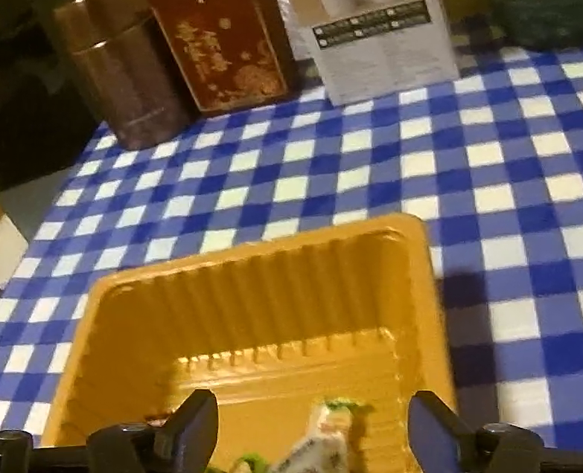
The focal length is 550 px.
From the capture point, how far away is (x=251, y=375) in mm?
339

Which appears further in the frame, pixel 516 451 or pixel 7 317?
pixel 7 317

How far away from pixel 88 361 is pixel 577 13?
1.699 ft

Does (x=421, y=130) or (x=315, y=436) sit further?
(x=421, y=130)

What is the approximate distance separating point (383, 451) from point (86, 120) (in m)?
0.729

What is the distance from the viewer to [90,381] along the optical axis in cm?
30.5

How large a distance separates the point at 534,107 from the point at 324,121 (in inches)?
7.87

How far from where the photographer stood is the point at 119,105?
0.595m

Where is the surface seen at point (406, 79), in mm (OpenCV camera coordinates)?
(110, -154, 519)

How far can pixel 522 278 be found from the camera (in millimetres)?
321

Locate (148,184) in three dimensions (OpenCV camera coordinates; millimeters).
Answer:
(-147, -54, 561)

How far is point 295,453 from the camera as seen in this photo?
0.265 metres

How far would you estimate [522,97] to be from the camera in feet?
1.495

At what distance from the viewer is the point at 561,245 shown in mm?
328

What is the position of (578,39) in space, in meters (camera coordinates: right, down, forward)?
(0.284, -0.202, 0.481)

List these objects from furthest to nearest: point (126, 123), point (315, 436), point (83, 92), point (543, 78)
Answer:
point (83, 92) > point (126, 123) > point (543, 78) > point (315, 436)

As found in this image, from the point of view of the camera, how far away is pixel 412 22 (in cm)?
47.8

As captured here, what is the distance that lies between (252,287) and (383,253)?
82 millimetres

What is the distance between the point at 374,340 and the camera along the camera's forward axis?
32.9 centimetres

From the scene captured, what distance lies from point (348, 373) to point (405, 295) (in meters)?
0.060

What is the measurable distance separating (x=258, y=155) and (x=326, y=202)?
11.7cm

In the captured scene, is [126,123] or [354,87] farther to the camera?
[126,123]

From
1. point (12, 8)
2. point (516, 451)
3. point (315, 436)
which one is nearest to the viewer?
point (516, 451)
